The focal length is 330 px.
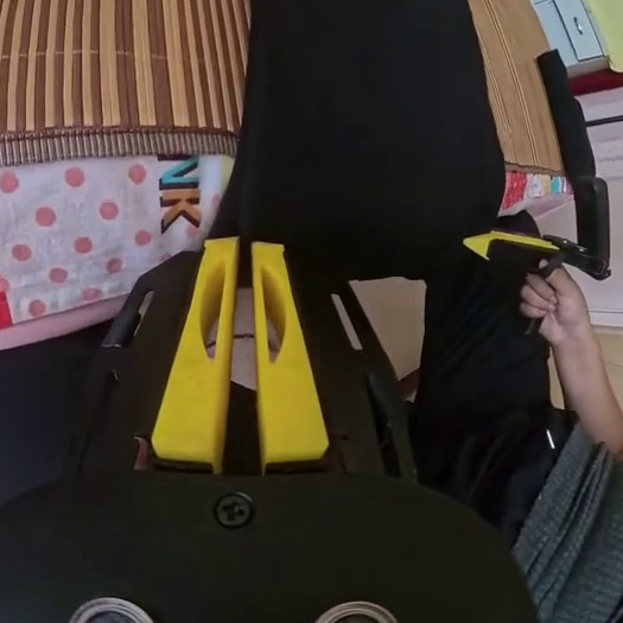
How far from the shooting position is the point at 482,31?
0.399m

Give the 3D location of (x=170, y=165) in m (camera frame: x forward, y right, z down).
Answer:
(0.140, -0.067, -0.070)

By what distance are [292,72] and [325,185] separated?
7.6 centimetres

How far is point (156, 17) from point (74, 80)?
59 millimetres

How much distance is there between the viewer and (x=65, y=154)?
102mm

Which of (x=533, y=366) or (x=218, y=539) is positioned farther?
(x=533, y=366)

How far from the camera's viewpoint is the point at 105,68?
104mm

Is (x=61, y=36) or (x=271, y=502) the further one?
(x=61, y=36)

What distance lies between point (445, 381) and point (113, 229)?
51.5 cm

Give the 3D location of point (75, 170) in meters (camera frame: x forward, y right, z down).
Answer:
(0.110, -0.101, -0.058)

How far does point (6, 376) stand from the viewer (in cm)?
12.0

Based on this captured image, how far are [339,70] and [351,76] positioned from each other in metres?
0.011

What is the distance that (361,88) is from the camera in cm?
20.2

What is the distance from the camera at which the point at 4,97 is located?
0.079m

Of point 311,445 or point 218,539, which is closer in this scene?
point 218,539

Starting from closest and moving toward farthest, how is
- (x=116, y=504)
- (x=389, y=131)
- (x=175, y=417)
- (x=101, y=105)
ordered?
1. (x=116, y=504)
2. (x=175, y=417)
3. (x=101, y=105)
4. (x=389, y=131)

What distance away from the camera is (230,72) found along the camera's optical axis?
0.479ft

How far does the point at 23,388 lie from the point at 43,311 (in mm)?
43

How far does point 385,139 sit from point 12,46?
23.9 centimetres

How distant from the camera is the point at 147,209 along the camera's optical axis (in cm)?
14.1

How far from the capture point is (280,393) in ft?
0.249

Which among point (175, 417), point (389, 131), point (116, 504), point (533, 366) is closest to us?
point (116, 504)

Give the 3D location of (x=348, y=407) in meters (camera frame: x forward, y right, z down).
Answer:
(0.076, 0.009, 0.022)
